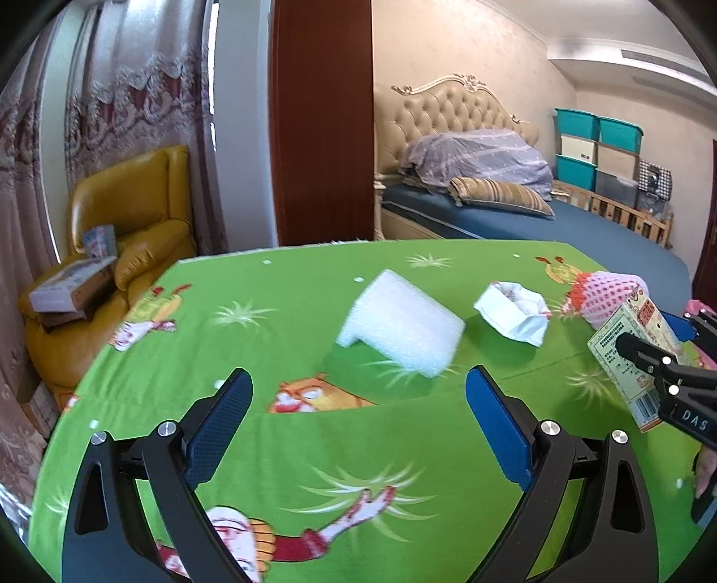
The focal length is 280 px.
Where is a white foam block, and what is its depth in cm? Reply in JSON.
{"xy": [402, 322], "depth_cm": 20.0}
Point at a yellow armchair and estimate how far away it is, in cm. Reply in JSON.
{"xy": [140, 195], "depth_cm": 99.4}
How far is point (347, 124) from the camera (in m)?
0.613
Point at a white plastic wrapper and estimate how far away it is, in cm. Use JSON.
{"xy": [519, 312], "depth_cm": 21.2}
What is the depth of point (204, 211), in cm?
141.1
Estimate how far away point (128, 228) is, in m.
1.012
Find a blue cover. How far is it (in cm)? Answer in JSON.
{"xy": [424, 211], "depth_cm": 149.8}
